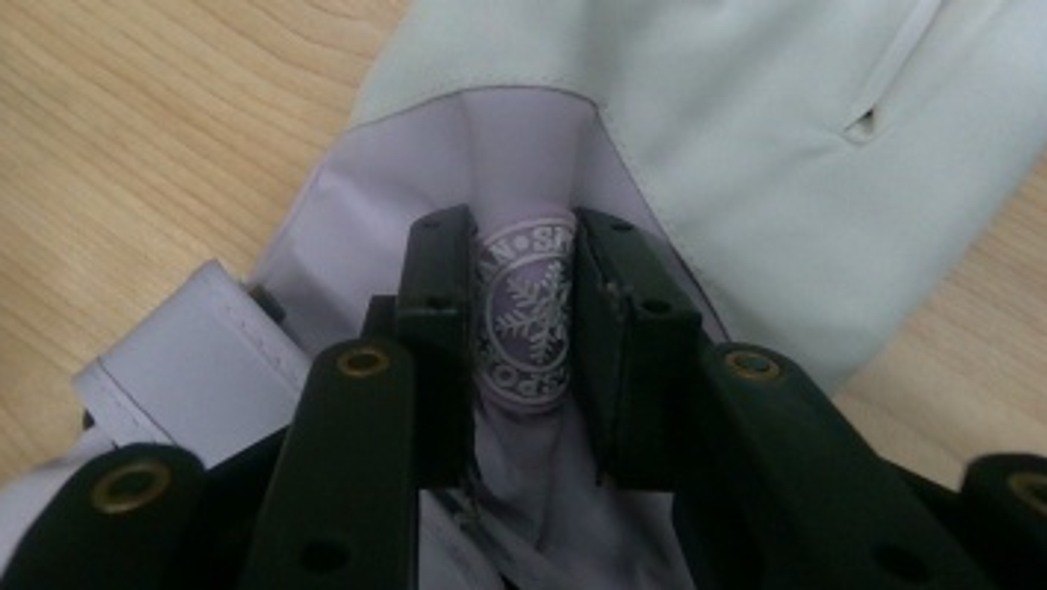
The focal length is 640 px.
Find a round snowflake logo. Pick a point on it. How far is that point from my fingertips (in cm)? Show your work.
Where the fingertips would meet: pixel (506, 284), depth ≈ 11.2 cm
Round snowflake logo: pixel (526, 325), depth ≈ 10.0 cm
Forward = object depth − fingertip depth = 10.0 − 11.2 = -1.2 cm
Right of the fingertips ≈ 0.2 cm
Down from the fingertips ≈ 0.6 cm
Straight-line distance = √(forward² + right² + down²) = √((-1.2)² + 0.2² + 0.6²) = 1.4 cm
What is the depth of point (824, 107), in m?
0.15
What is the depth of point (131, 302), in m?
0.17
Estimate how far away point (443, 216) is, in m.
0.12
